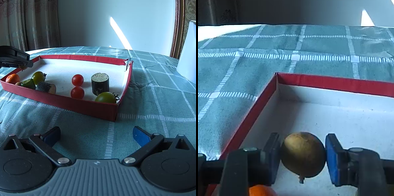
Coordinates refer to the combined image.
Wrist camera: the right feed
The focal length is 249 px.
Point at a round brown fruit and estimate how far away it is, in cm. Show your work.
Location: (303, 156)
Endpoints: (288, 169), (319, 139)
Apparent size = √((319 − 288)² + (169 − 139)²) = 43 px
Real size ≈ 2.4 cm
Depth = focal length × real size ÷ apparent size = 249 × 2.4 ÷ 43 = 13.9 cm
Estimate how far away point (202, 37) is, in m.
0.48
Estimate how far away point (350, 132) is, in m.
0.23
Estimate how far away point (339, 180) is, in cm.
9.9
